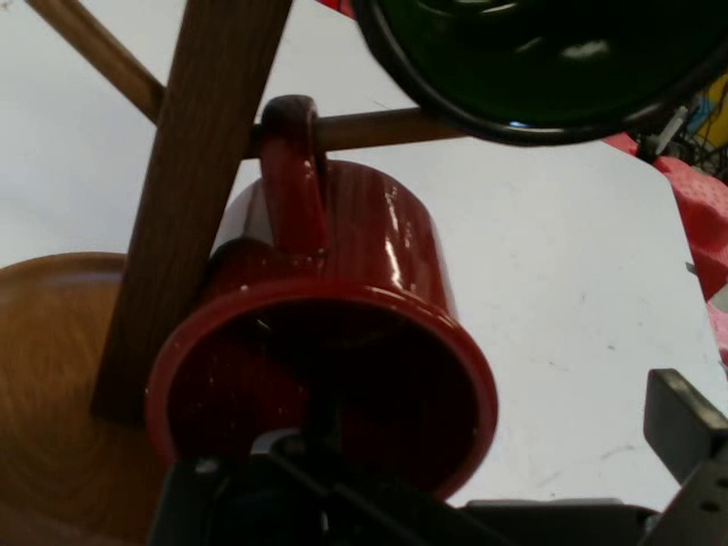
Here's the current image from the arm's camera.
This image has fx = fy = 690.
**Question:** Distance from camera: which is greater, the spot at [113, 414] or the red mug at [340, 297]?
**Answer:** spot at [113, 414]

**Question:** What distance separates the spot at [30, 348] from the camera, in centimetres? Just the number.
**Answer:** 25.5

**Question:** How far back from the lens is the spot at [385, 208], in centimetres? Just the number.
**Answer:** 21.2

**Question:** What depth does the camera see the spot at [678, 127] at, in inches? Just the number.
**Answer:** 78.7

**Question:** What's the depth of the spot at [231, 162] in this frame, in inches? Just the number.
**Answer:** 6.8

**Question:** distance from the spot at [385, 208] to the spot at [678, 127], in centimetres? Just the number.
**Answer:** 203.9

